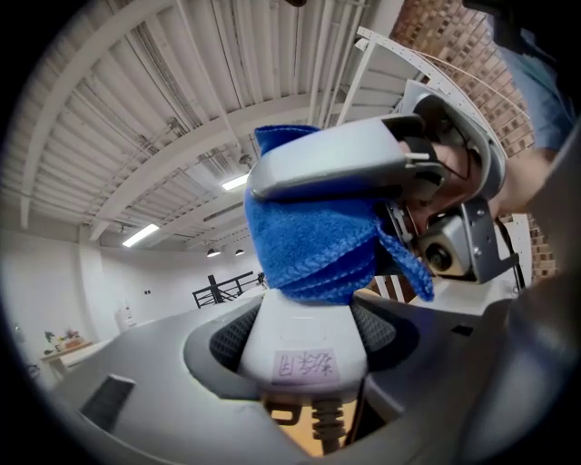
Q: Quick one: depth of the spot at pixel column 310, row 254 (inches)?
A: 3 in
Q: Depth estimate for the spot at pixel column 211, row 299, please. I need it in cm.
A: 305 cm
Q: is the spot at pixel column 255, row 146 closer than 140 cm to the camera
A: no
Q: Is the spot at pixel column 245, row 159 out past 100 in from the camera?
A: no
